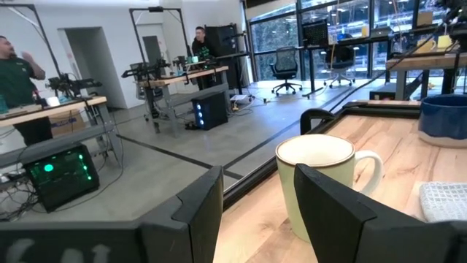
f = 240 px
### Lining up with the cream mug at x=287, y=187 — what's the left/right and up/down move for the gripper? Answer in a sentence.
Lining the jaws up with the cream mug at x=287, y=187 requires a translation of 54 millimetres to the right and 107 millimetres down.

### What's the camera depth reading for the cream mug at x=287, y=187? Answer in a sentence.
From where the picture was taken, the cream mug at x=287, y=187 is about 292 millimetres away.

